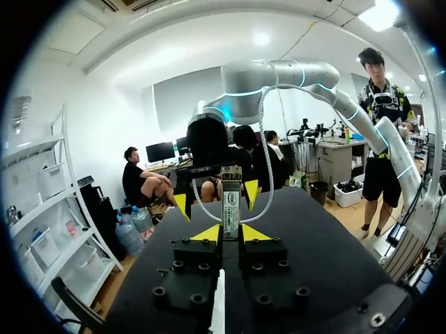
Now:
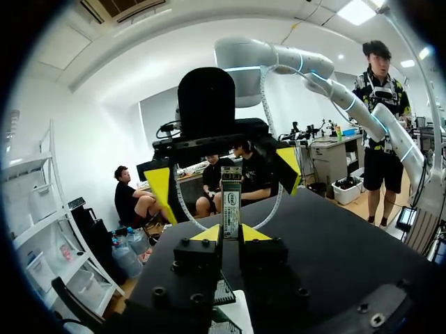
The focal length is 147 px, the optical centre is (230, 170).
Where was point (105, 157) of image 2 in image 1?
[116, 137]
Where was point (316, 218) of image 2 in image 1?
[302, 217]
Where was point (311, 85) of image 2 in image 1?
[315, 95]
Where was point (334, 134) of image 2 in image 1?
[343, 136]
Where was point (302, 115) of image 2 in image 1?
[314, 111]
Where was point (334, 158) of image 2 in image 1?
[339, 160]
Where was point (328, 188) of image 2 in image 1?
[330, 188]
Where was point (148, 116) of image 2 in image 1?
[161, 100]
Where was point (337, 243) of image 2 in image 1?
[313, 243]
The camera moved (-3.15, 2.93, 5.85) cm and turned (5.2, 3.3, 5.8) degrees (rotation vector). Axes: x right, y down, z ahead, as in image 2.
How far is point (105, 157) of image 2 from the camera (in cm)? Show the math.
Same point in image 1: (116, 137)
Lens distortion: too large to triangulate
Estimated depth ≈ 177.3 cm
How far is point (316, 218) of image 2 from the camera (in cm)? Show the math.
Same point in image 1: (302, 217)
Lens distortion: too large to triangulate
Estimated depth ≈ 39.2 cm
